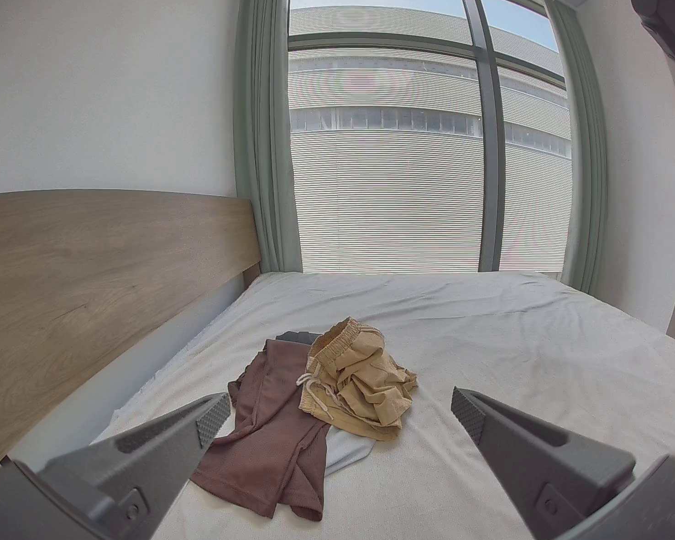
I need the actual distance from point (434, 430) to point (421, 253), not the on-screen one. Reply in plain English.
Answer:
Approximately 1.38 m.
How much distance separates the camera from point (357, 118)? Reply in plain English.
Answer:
Around 1.42 m.
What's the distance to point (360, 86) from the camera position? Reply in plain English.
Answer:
Approximately 1.37 m.
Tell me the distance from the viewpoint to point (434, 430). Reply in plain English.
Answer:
0.38 m, roughly.
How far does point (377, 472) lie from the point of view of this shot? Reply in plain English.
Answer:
Around 0.30 m.
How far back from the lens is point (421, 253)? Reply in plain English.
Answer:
Depth: 1.62 m.
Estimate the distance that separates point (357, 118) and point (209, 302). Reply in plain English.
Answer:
Approximately 1.43 m.
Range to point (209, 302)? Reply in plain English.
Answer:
About 0.88 m.
